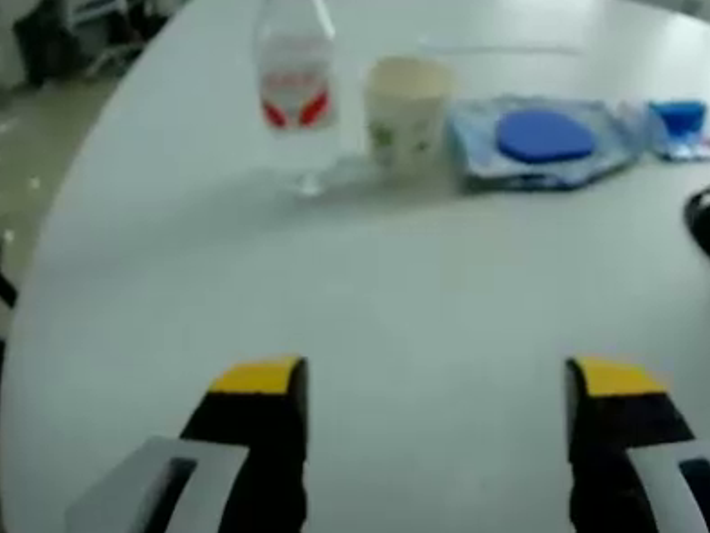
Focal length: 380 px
<question>Find the depth of the spot at (292, 170). (in m)</question>
<answer>0.271 meters.</answer>
<question>the spot at (602, 155) further from lens than the spot at (384, 74)
Yes or no?</question>
<answer>Yes.</answer>
<question>What distance separates the spot at (494, 238) from the camera, in m?</question>
<answer>0.252 meters.</answer>
<question>Which one is closer up, the spot at (611, 62) or the spot at (597, 254)?</question>
<answer>The spot at (597, 254).</answer>
<question>From this vantage point, how far off is the spot at (559, 436), in m?</question>
<answer>0.169 meters.</answer>
<question>Between the spot at (292, 170) and the spot at (494, 238), how far is it, in m?</question>
<answer>0.152 meters.</answer>
